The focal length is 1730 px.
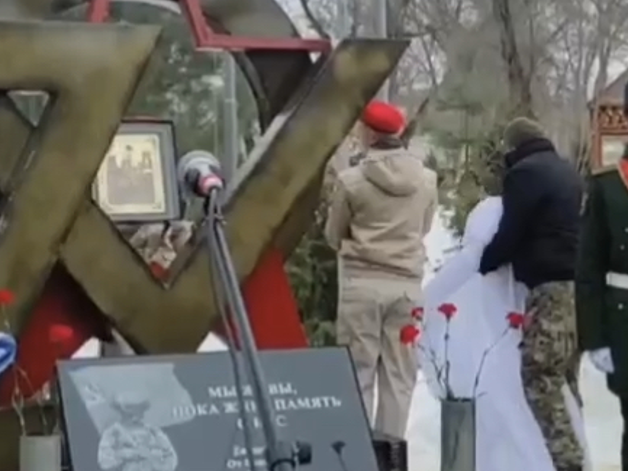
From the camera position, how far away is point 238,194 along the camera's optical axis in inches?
269

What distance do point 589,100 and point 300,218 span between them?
2564 cm

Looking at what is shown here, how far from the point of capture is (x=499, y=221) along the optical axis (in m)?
8.28

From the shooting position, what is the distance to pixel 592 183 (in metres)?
6.78

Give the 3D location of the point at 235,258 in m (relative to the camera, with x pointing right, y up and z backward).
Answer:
(-0.30, -0.09, -6.83)

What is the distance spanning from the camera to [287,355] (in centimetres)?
567

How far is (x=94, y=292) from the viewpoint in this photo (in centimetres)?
661

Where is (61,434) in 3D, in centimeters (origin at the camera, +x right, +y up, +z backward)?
(-82, -65, -577)

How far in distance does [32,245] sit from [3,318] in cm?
28

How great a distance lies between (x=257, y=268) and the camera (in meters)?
6.94

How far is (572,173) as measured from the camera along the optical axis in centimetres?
818

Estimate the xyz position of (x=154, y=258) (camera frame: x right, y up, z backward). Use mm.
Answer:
(-867, -126, -9573)

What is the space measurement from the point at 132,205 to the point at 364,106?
1.03 metres

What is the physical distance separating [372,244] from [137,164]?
1.85 m

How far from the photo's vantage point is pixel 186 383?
5677 millimetres

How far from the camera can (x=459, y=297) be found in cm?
840

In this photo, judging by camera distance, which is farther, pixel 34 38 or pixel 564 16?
pixel 564 16

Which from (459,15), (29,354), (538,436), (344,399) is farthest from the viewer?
(459,15)

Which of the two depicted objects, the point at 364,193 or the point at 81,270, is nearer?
the point at 81,270

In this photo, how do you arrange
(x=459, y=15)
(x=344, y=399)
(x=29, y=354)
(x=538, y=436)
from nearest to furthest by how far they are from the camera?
(x=344, y=399), (x=29, y=354), (x=538, y=436), (x=459, y=15)

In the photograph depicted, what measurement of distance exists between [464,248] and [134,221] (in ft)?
6.84

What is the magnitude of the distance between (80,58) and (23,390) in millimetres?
1243

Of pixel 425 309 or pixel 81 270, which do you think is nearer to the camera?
pixel 81 270
